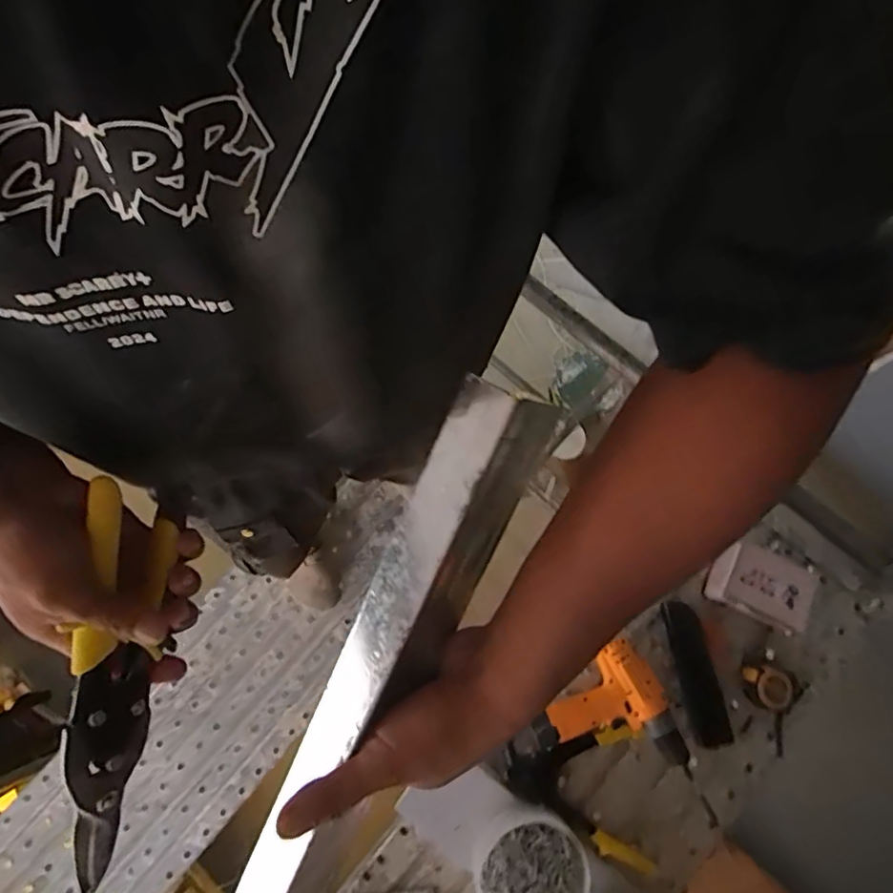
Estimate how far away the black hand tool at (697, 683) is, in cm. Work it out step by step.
Opposite edges: (672, 600), (718, 748)
Actual size parallel to the image plane: about 24.2 cm
Size in the image = sqrt((718 - 672)^2 + (748 - 600)^2) = 155 px
Focal length: about 570 px
Distance from the camera = focal length * actual size / size in the image = 570 * 24.2 / 155 = 89.0 cm
